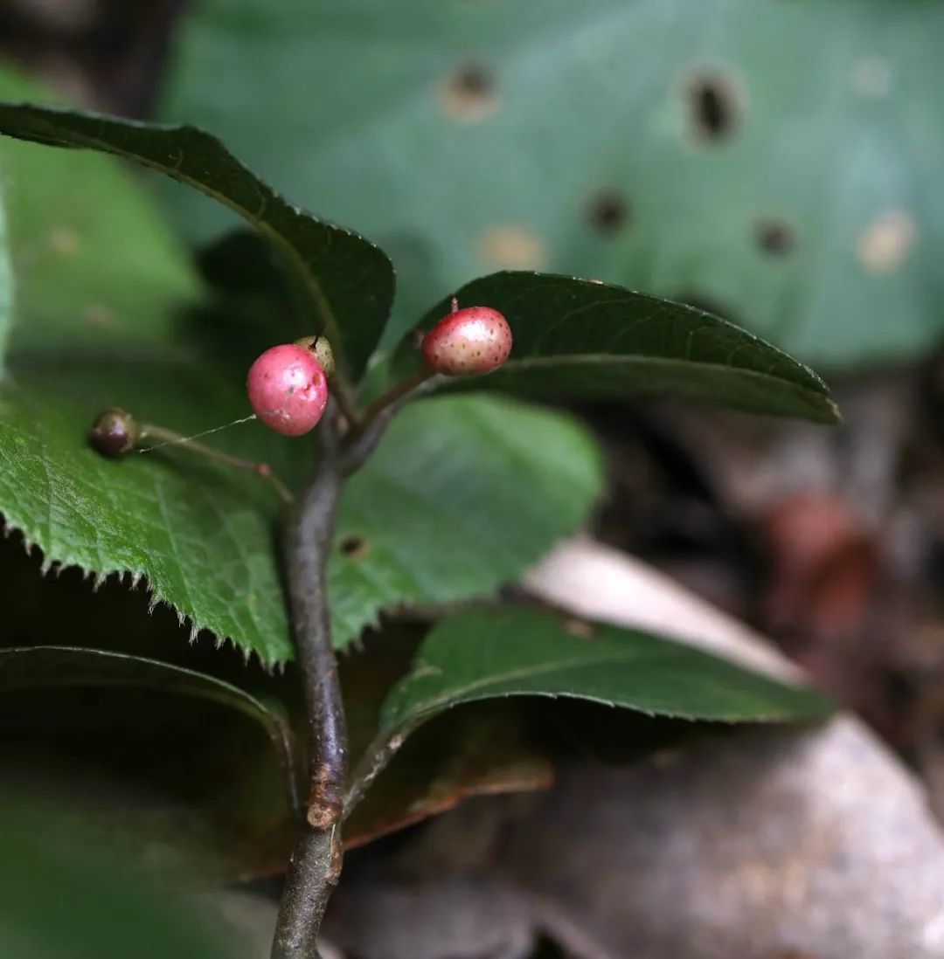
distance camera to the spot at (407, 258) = 19.4 cm
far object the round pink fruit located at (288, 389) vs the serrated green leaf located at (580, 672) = the serrated green leaf
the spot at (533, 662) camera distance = 13.9 cm
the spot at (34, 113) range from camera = 11.7 cm
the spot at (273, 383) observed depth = 11.5 cm
